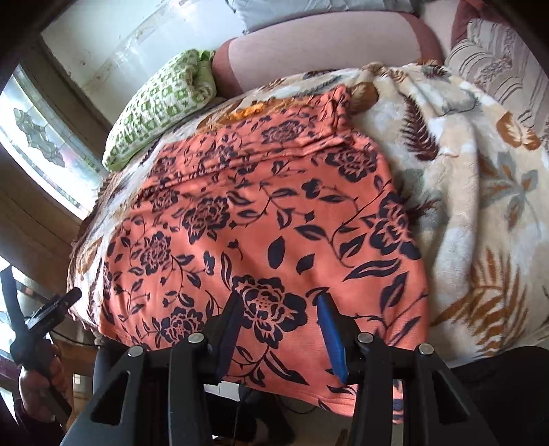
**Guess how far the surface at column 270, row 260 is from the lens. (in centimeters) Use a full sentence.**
The estimated depth of the surface at column 270, row 260 from the camera is 20.4 centimeters.

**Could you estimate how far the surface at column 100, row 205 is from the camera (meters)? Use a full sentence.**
From where the picture was taken, the surface at column 100, row 205 is about 0.562 meters away.

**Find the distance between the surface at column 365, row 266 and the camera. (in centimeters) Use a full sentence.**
The z-distance from the camera to the surface at column 365, row 266 is 16.5 centimeters.

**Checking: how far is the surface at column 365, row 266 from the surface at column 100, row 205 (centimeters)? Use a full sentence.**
The vector from the surface at column 365, row 266 to the surface at column 100, row 205 has a length of 83.8 centimeters.

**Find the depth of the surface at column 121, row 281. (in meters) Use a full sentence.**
The distance from the camera to the surface at column 121, row 281 is 0.278 meters.

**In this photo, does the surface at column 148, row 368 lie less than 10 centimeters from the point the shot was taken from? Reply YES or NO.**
YES

